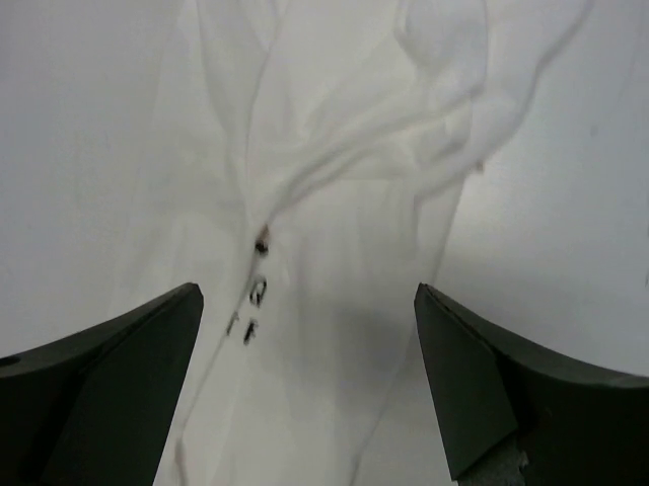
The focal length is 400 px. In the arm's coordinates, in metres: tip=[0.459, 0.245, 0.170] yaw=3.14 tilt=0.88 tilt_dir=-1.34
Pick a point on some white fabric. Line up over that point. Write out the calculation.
White fabric: pixel (332, 122)
Going straight down, the gripper lands at: (370, 263)
Offset right in the image ≈ -0.029 m
Offset up in the image ≈ 0.105 m
Image right, in the arm's axes = (cos(yaw), sin(yaw)) = (cos(3.14), sin(3.14)) = (-1.000, 0.002)
Image up, in the arm's axes = (-sin(yaw), cos(yaw)) = (-0.002, -1.000)
Move = offset right × image right + offset up × image up = -0.029 × (-1.000, 0.002) + 0.105 × (-0.002, -1.000) = (0.029, -0.105) m
Goal = tip + move = (0.459, 0.245) + (0.029, -0.105) = (0.488, 0.140) m
Distance to move = √(0.029² + (-0.105)²) = 0.109 m
Lined up before moving (within 0.02 m)? 0.109 ≥ 0.02, so no
